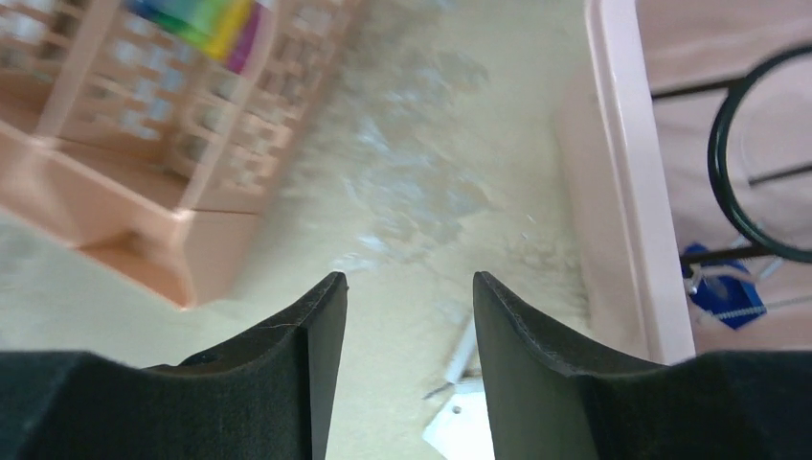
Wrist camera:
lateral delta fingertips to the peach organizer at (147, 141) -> For the peach organizer at (147, 141): 0.171 m left.
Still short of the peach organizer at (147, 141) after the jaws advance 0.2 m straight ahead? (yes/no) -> no
